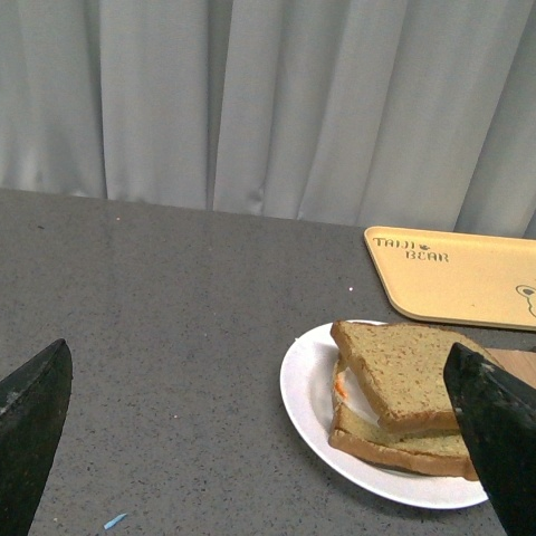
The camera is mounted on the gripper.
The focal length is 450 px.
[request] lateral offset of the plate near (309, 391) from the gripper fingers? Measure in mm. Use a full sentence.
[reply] With respect to the gripper tips, the lateral displacement of the plate near (309, 391) is 78 mm right.
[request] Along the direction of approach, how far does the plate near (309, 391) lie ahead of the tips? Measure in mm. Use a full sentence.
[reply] To be level with the plate near (309, 391), the gripper must still advance 220 mm.
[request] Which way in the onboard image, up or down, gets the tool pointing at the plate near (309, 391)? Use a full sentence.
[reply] To face the plate near (309, 391) head-on, the arm should shift in its camera frame down.
